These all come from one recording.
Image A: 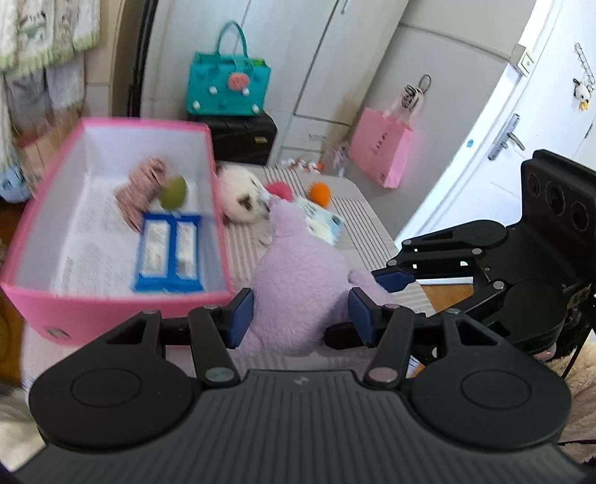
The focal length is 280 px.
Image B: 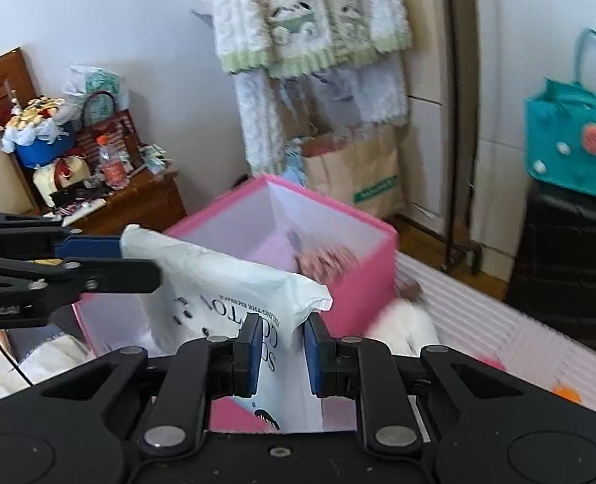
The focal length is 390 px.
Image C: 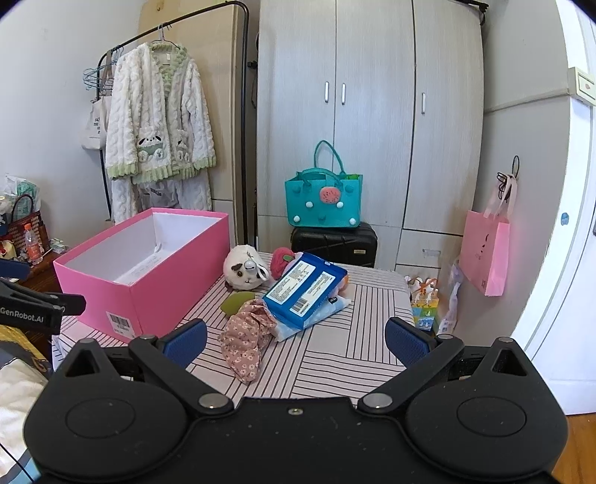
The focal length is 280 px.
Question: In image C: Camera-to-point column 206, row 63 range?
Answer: Estimated at 109.3 cm.

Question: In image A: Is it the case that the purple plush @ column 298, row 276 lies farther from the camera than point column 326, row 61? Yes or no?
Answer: No.

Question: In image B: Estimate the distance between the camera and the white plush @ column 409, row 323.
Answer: 31.9 cm.

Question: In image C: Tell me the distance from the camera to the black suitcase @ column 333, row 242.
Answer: The depth is 104.6 cm.

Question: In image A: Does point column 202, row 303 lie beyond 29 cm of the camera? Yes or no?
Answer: No.

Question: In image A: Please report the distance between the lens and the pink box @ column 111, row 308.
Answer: Looks like 15.7 cm.

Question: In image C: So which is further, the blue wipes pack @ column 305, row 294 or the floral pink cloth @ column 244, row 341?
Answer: The blue wipes pack is more distant.

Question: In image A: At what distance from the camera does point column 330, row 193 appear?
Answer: 49.6 cm, roughly.

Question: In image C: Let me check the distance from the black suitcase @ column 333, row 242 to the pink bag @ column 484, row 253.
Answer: approx 56.8 cm

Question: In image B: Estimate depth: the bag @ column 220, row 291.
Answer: I'd estimate 17.5 cm.

